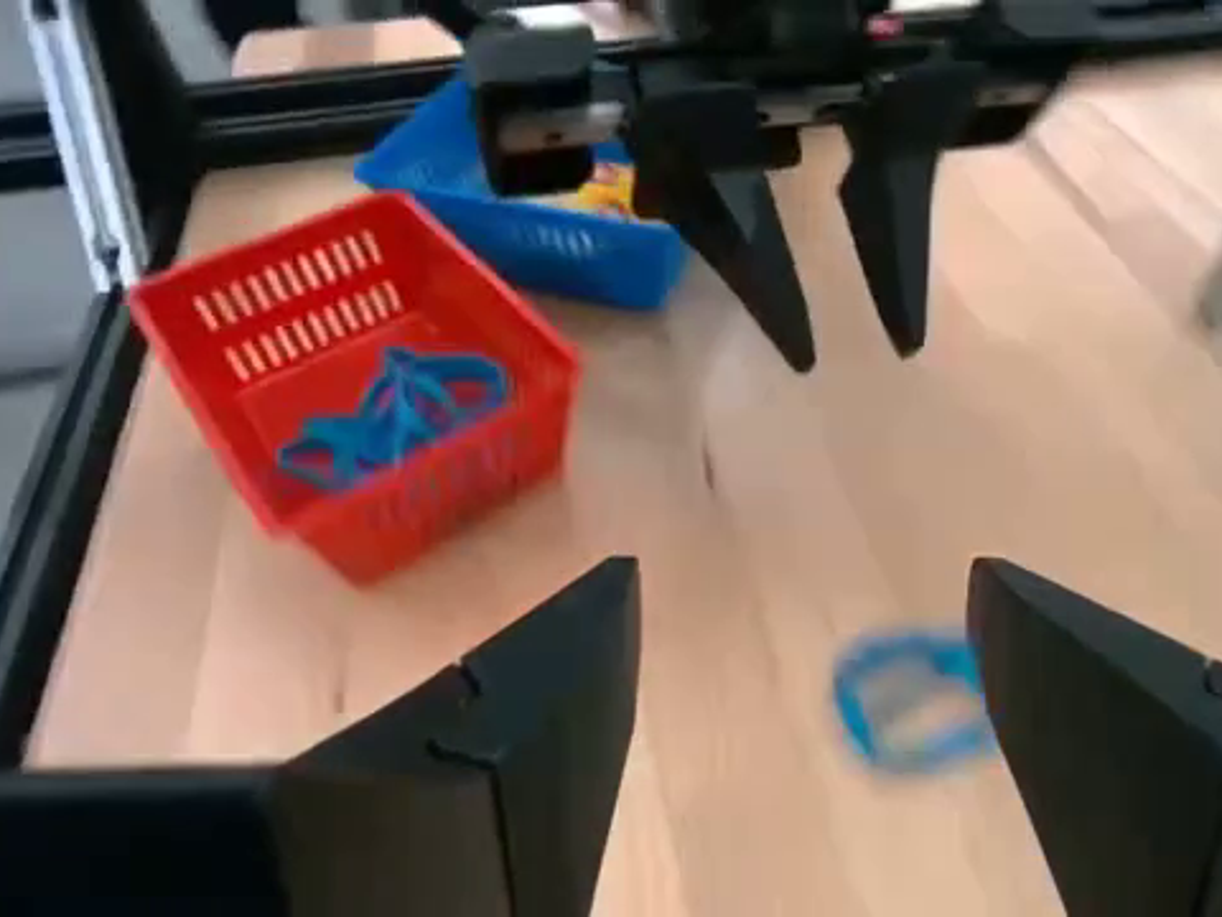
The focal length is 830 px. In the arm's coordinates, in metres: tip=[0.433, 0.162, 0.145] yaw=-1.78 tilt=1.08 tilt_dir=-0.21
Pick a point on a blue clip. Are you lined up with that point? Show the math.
Blue clip: pixel (925, 661)
Spot straight below the gripper: (781, 898)
Offset right in the picture ≈ 0.050 m
Offset up in the picture ≈ 0.072 m
Picture right, in the arm's axes = (cos(yaw), sin(yaw)) = (cos(-1.78), sin(-1.78)) = (-0.208, -0.978)
Picture up, in the arm's axes = (-sin(yaw), cos(yaw)) = (0.978, -0.208)
Move = offset right × picture right + offset up × picture up = 0.050 × (-0.208, -0.978) + 0.072 × (0.978, -0.208) = (0.060, -0.064) m
Goal = tip + move = (0.433, 0.162) + (0.060, -0.064) = (0.493, 0.098) m
Length of the move = √(0.060² + (-0.064)²) = 0.088 m
Lined up (within 0.02 m)? 0.088 ≥ 0.02, so no
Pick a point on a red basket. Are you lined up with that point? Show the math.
Red basket: pixel (273, 319)
Spot straight below the gripper: (781, 898)
Offset right in the picture ≈ -0.204 m
Offset up in the picture ≈ 0.211 m
Picture right, in the arm's axes = (cos(yaw), sin(yaw)) = (cos(-1.78), sin(-1.78)) = (-0.208, -0.978)
Picture up, in the arm's axes = (-sin(yaw), cos(yaw)) = (0.978, -0.208)
Move = offset right × picture right + offset up × picture up = -0.204 × (-0.208, -0.978) + 0.211 × (0.978, -0.208) = (0.249, 0.156) m
Goal = tip + move = (0.433, 0.162) + (0.249, 0.156) = (0.682, 0.318) m
Length of the move = √(0.249² + 0.156²) = 0.294 m
Lined up (within 0.02 m)? 0.294 ≥ 0.02, so no
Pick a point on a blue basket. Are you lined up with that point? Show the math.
Blue basket: pixel (568, 253)
Spot straight below the gripper: (781, 898)
Offset right in the picture ≈ -0.086 m
Offset up in the picture ≈ 0.252 m
Picture right, in the arm's axes = (cos(yaw), sin(yaw)) = (cos(-1.78), sin(-1.78)) = (-0.208, -0.978)
Picture up, in the arm's axes = (-sin(yaw), cos(yaw)) = (0.978, -0.208)
Move = offset right × picture right + offset up × picture up = -0.086 × (-0.208, -0.978) + 0.252 × (0.978, -0.208) = (0.264, 0.032) m
Goal = tip + move = (0.433, 0.162) + (0.264, 0.032) = (0.697, 0.194) m
Length of the move = √(0.264² + 0.032²) = 0.266 m
Lined up (within 0.02 m)? 0.266 ≥ 0.02, so no
